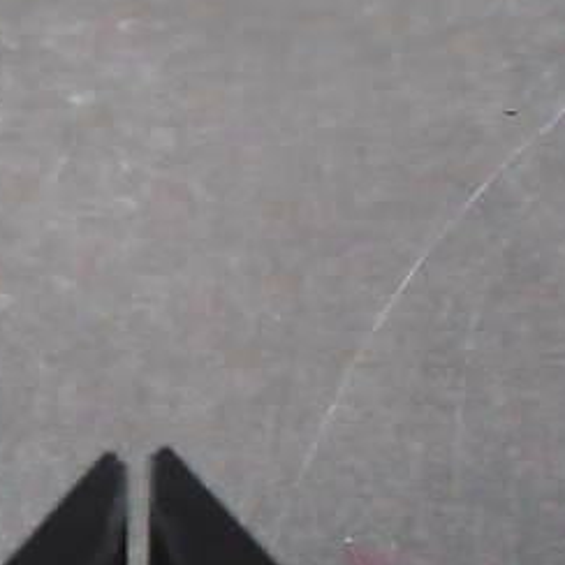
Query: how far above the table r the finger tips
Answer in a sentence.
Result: The drop is 11.4 centimeters.
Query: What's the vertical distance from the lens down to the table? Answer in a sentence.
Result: The camera is at 20.7 centimeters.
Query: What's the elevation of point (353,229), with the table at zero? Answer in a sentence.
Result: It's 0.0 centimeters up.
